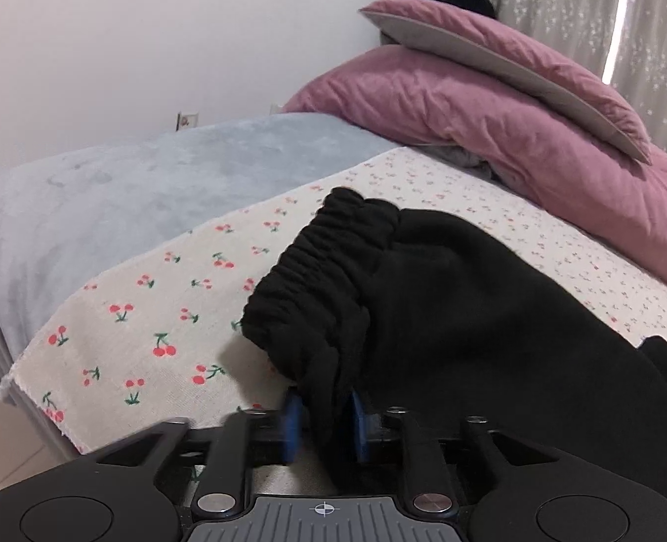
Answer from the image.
When you look at this picture and think about how far things are from the camera, which would you say is nearer, the cherry-print sheet @ <152, 328> or the purple duvet @ <523, 127>? Answer: cherry-print sheet
Which of the grey-blue blanket @ <128, 180> or the pillow @ <498, 58> is the shorter distance from the camera? Answer: grey-blue blanket
Tell me: pixel <165, 300> or pixel <125, 336>, which is nearer the camera? Answer: pixel <125, 336>
Compute the norm of the vector from the grey-blue blanket @ <128, 180> to the pillow @ <498, 58>. Report lengths in metres. Leave out the unit. Answer: 0.657
Along the viewing direction, how far away is pixel <96, 159> (metres)? Leave out the unit. Answer: 0.303
Depth order question: does pixel <523, 145> come after pixel <115, 235> going away from the camera? Yes or no? Answer: Yes
Estimate the camera's range to pixel <15, 324>. Report lengths in metres. Leave out the unit. Answer: 0.151
Report the depth value at pixel <300, 332>. Report lengths in metres. Leave out the unit. Answer: 0.134
